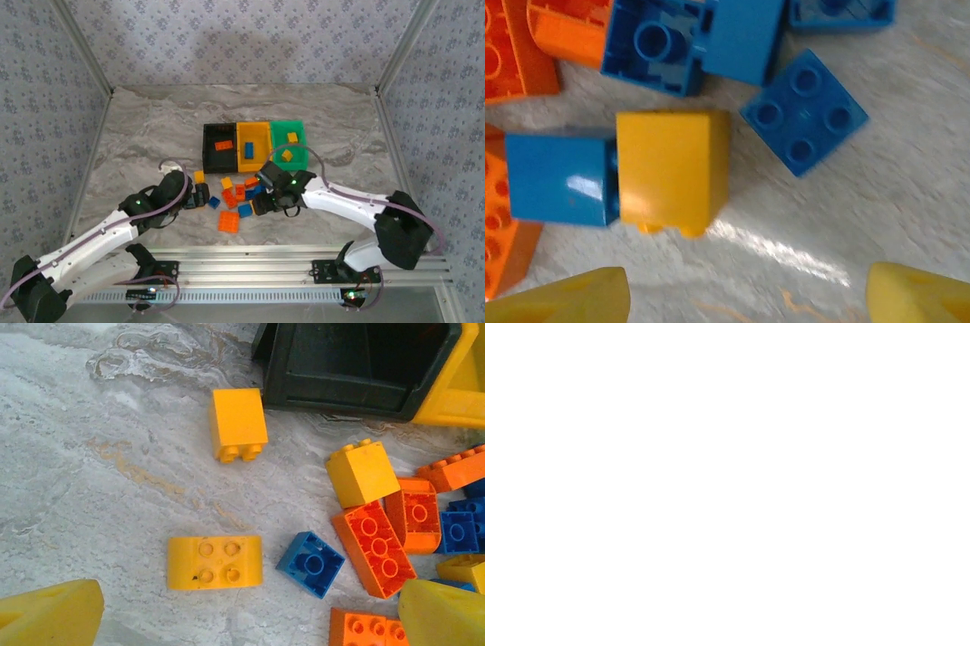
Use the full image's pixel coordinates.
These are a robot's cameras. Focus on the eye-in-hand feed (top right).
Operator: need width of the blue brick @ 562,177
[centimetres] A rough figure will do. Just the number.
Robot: 4
